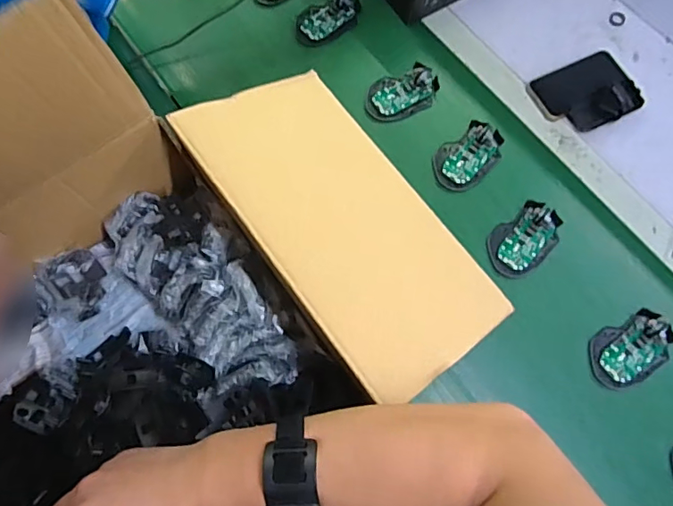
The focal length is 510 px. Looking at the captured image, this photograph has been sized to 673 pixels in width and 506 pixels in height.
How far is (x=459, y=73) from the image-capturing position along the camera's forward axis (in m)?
0.788

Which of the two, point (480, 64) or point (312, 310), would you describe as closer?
point (312, 310)

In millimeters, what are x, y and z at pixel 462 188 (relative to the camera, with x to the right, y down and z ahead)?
(181, -93, 725)

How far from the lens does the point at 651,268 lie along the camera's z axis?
68.1 cm

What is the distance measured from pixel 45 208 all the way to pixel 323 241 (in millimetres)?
310

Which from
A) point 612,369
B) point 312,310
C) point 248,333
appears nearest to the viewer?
point 312,310

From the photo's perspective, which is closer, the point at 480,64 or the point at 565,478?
the point at 565,478

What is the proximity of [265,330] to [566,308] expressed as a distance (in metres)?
0.409

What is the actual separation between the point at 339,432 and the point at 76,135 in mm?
338

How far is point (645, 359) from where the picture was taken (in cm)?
64.3

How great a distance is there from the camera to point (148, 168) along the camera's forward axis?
1.776ft

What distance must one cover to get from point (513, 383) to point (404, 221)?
0.974 feet

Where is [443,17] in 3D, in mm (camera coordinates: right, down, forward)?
(172, -379, 815)

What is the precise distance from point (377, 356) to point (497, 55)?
0.583 m

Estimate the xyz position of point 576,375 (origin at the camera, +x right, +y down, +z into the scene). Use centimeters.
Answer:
(30.6, 15.7, 64.7)

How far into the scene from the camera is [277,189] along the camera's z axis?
477mm

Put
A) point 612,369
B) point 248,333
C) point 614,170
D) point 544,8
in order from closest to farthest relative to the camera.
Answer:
point 248,333
point 612,369
point 614,170
point 544,8

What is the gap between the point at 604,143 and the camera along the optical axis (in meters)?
0.746

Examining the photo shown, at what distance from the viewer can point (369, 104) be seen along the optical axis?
0.768 meters

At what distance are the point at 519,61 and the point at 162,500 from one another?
2.505 ft

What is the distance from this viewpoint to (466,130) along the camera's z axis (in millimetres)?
746

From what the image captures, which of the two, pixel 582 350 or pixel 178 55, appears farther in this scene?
pixel 178 55

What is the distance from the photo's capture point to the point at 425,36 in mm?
810
